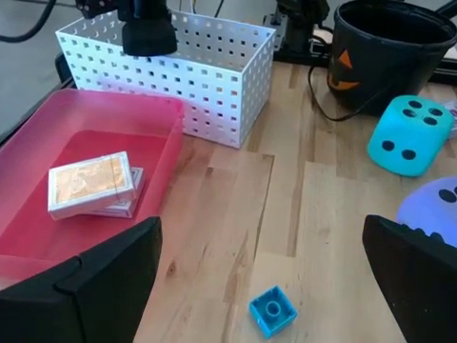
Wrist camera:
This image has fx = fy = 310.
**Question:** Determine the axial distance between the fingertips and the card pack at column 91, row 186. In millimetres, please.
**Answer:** 224 mm

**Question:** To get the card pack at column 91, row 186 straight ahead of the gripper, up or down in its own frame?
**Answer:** down

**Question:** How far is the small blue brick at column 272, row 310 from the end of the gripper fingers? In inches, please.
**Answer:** 8.1 in

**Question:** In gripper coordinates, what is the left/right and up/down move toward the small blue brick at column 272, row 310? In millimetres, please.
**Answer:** right: 23 mm, then down: 160 mm

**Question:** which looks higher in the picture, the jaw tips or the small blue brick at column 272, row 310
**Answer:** the jaw tips

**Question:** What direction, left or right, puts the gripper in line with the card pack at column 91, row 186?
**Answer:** left

